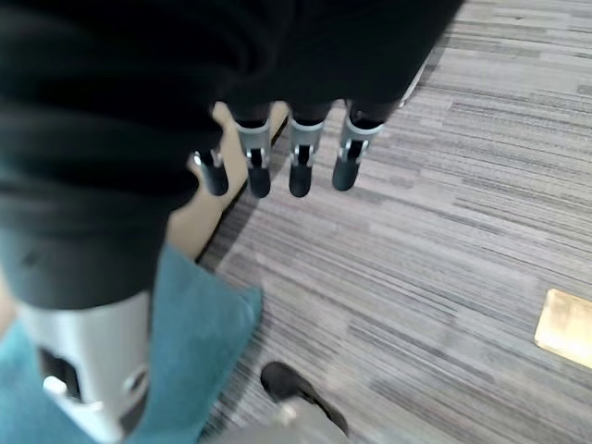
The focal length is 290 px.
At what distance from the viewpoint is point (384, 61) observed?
0.072 m

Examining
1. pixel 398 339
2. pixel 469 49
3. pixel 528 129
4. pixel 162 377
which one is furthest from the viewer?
pixel 469 49

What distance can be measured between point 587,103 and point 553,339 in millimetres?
537

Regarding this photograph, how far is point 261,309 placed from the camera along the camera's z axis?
0.635 metres

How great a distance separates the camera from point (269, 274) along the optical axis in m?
0.668

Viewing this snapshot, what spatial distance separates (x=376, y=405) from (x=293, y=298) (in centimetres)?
24.4

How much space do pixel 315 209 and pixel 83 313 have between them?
0.664m

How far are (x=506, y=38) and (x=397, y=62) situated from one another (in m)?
1.018

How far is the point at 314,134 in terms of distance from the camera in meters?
0.152

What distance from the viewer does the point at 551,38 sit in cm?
72.6

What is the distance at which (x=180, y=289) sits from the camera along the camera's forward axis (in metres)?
0.465

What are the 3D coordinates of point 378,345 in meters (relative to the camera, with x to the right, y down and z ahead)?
(0.180, 0.204, 0.546)

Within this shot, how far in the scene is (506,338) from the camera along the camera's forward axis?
498mm

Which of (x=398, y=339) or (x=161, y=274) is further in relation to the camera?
(x=398, y=339)

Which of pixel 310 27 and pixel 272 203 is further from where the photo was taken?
pixel 272 203

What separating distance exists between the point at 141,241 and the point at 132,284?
0.034ft

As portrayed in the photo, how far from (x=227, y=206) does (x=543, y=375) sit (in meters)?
0.702

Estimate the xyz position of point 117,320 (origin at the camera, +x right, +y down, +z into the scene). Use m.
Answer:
(-0.037, 0.019, 0.066)

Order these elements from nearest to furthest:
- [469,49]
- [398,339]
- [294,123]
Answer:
[294,123], [398,339], [469,49]

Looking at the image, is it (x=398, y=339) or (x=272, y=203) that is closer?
(x=398, y=339)

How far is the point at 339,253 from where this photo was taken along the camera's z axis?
643mm

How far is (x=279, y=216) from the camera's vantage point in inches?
28.74

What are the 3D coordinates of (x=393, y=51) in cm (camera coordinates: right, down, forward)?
(2.7, -4.5, 7.1)
